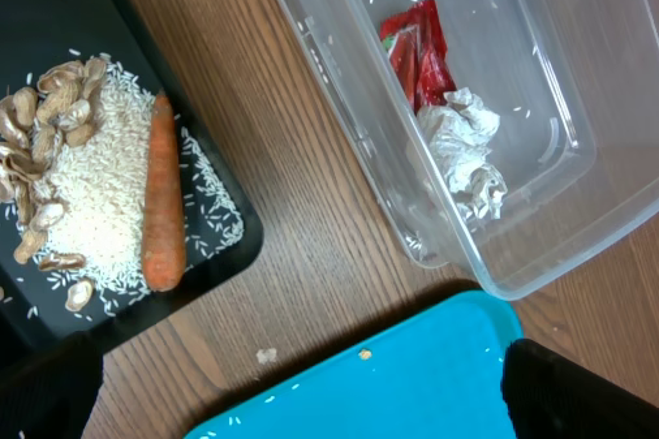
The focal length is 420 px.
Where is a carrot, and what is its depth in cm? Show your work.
Pixel: (164, 235)
Edges: (164, 95), (164, 289)
Apparent size = 289 - 95 = 194 px
Actual size ≈ 12.4 cm
Distance = focal length · actual size / apparent size = 420 · 12.4 / 194 = 26.8 cm
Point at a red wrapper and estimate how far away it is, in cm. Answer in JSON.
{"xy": [410, 30], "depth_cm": 29.0}
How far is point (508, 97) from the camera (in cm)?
33.6
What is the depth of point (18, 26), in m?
0.256
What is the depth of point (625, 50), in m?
0.280
